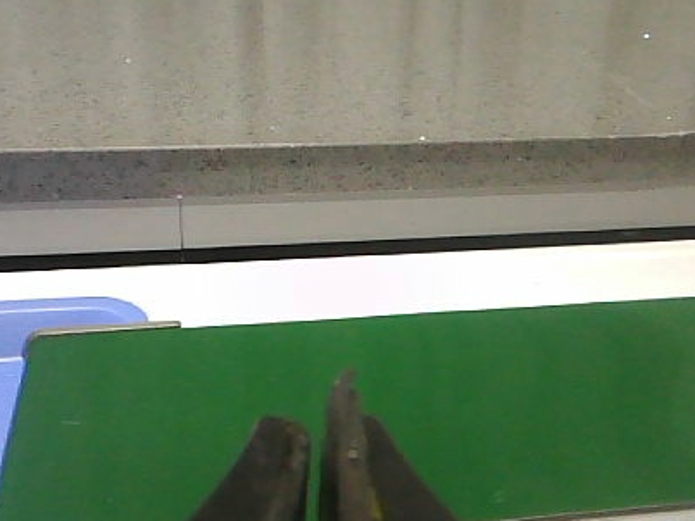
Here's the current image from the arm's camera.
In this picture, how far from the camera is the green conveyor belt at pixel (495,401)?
I'd estimate 40.7 cm.
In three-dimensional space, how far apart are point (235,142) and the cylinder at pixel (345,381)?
I can't find the cylinder in this picture.
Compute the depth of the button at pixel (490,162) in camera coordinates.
I can't answer that: there isn't a button in the photo.
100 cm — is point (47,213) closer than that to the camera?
yes
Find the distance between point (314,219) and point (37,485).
Just about 32.4 cm.
